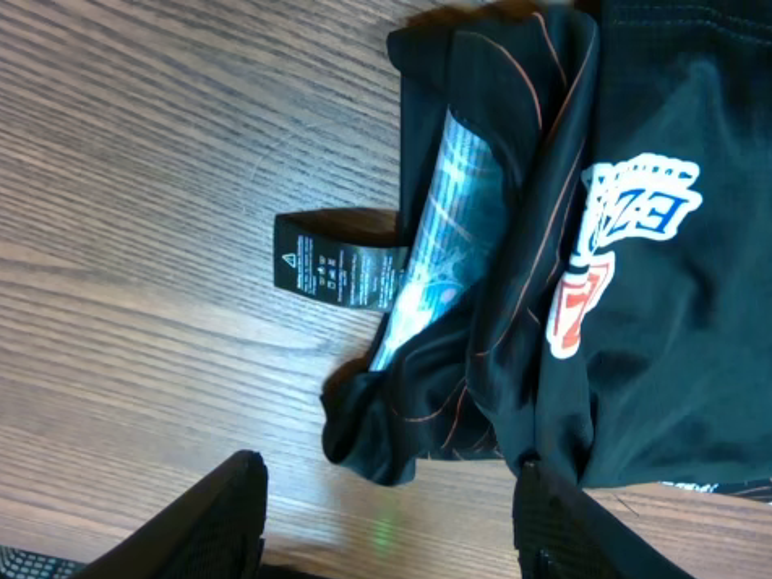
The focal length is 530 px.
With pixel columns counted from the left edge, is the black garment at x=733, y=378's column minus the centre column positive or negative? positive
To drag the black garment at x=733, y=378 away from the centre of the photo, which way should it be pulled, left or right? right
